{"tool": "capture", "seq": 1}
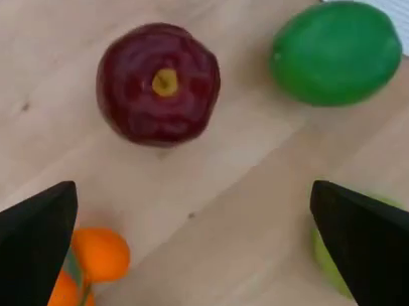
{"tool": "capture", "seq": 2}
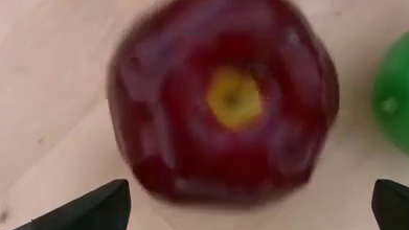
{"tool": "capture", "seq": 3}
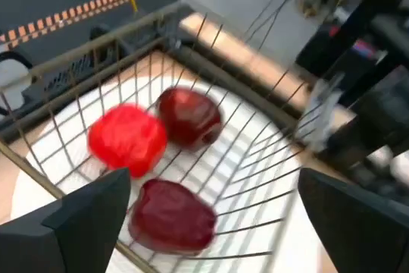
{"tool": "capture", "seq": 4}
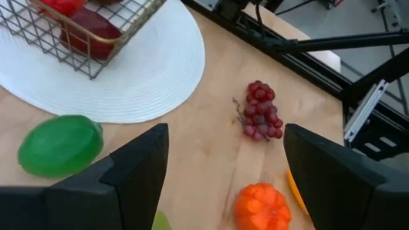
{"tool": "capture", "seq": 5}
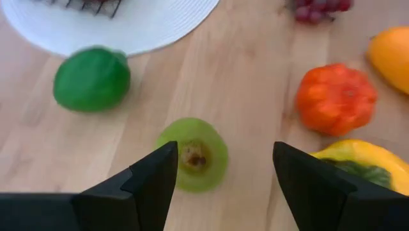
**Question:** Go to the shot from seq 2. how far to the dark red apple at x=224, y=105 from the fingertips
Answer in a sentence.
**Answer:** From the fingertips, the distance to the dark red apple at x=224, y=105 comes to 1.5 in.

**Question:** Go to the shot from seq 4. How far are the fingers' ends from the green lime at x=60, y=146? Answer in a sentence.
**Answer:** The distance separating the green lime at x=60, y=146 from the fingertips is 8.8 in.

